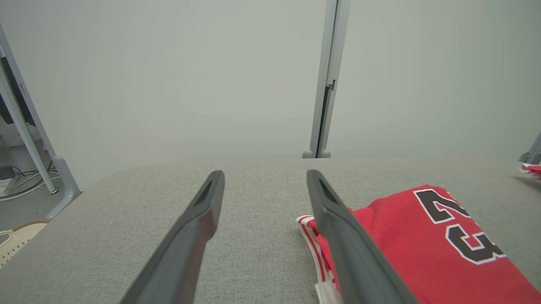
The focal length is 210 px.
Depth comparison between the spot at pixel <90, 231> and the spot at pixel <308, 164>: which is farther? Answer in a sentence.

That would be the spot at pixel <308, 164>.

Is the gap between the camera and the spot at pixel <424, 256> smaller than 300mm?

Yes.

So how far away from us is the spot at pixel <359, 67> in this picture? Answer in a sentence.

Its depth is about 697mm.

distance camera the spot at pixel <130, 23>
Tell me briefly.

Roughly 593mm.

Please tell me whether the spot at pixel <497, 93> or the spot at pixel <131, 11> is farther from the camera. Answer in a sentence.

The spot at pixel <497, 93> lies farther out.

